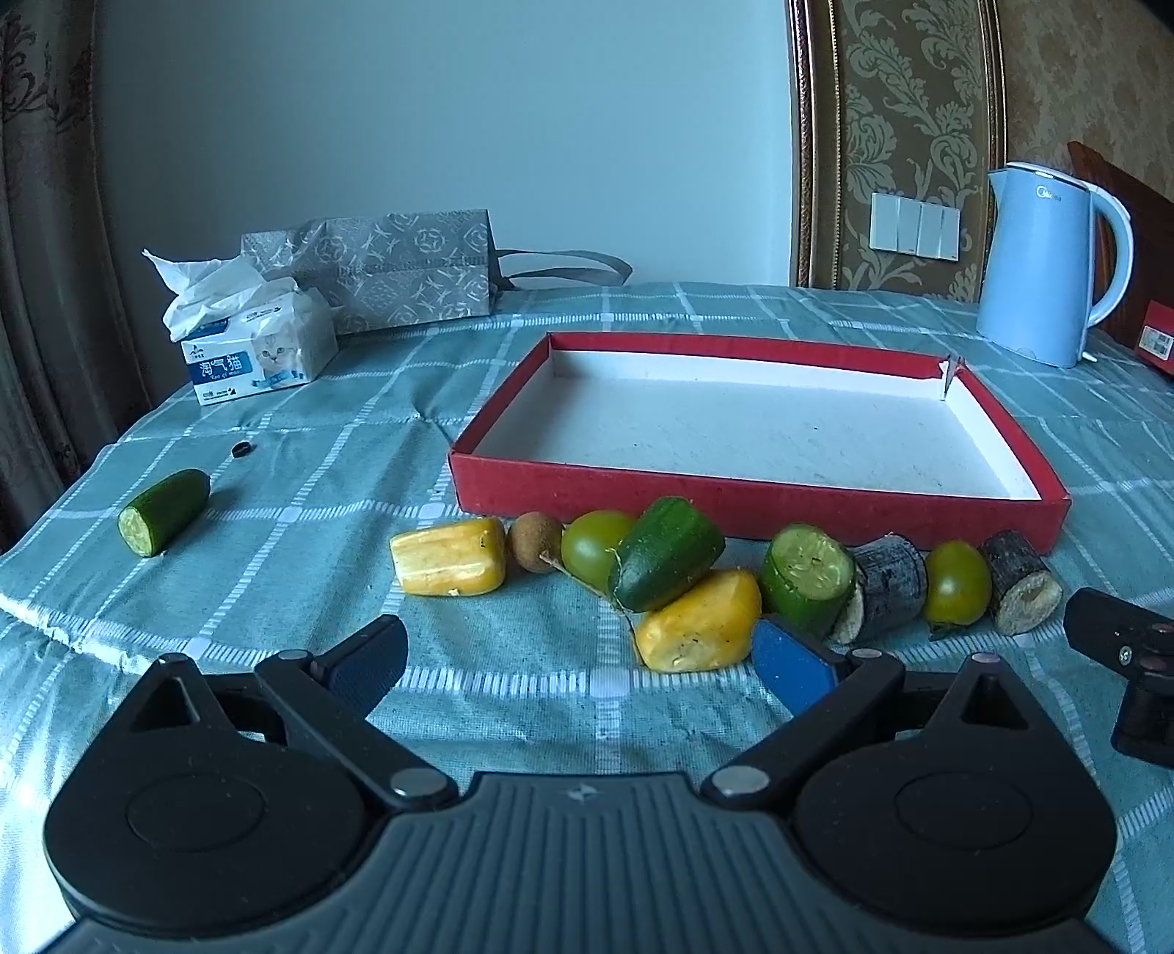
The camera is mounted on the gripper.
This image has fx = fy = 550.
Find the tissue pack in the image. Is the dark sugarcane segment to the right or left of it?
Right.
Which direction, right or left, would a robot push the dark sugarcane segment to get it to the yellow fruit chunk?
Left.
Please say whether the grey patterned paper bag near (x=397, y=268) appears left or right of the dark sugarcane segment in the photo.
Left.
